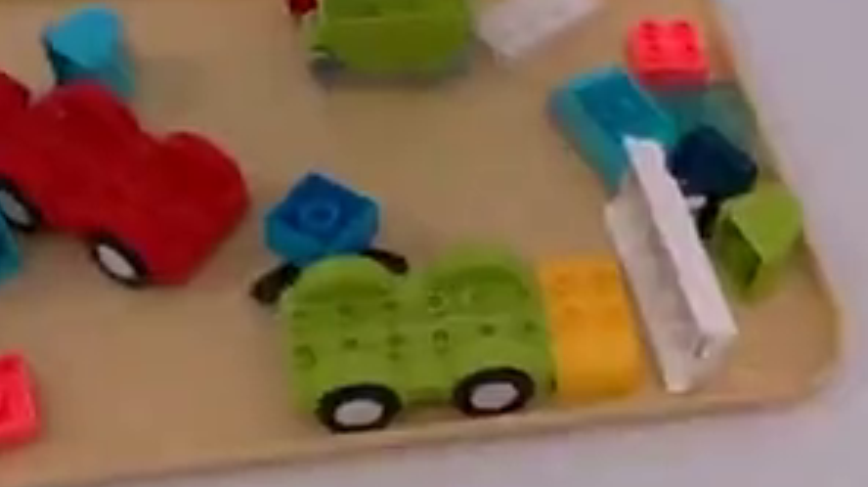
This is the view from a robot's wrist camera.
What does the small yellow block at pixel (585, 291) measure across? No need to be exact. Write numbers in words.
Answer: Thirty-one millimetres.
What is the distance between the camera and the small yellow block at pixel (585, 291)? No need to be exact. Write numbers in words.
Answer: Four hundred thirty-nine millimetres.
